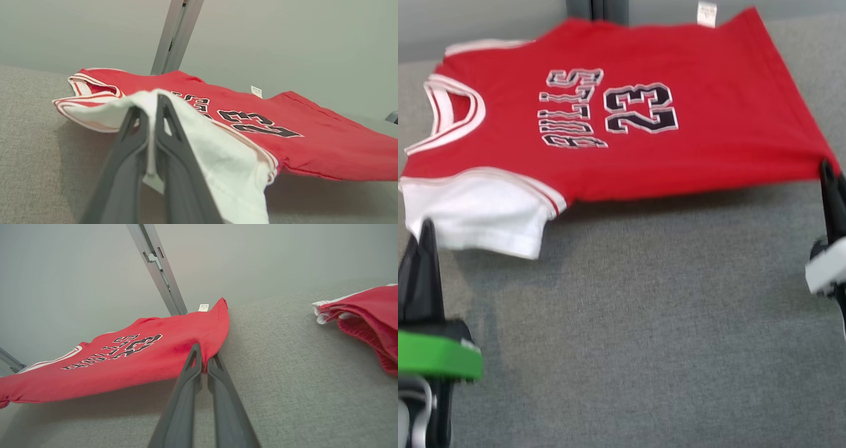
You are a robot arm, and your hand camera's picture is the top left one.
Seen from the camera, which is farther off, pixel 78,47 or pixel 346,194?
pixel 78,47
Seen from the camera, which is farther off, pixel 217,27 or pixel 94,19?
pixel 217,27
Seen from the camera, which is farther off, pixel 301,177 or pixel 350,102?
pixel 350,102
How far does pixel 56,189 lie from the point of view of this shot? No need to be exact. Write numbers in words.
twenty centimetres
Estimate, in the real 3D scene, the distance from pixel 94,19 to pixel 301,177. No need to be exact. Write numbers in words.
fifty-one centimetres
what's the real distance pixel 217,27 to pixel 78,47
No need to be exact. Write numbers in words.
thirty-six centimetres
